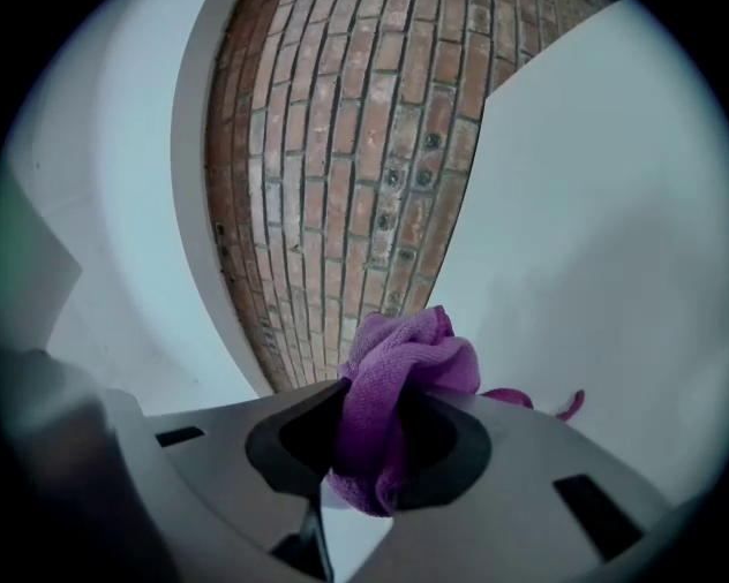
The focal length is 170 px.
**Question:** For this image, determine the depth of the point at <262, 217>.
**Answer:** Around 422mm

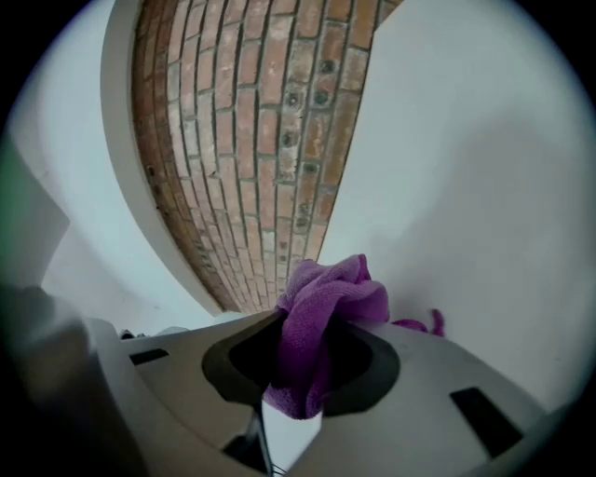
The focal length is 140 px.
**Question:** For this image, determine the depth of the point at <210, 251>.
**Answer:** Around 605mm

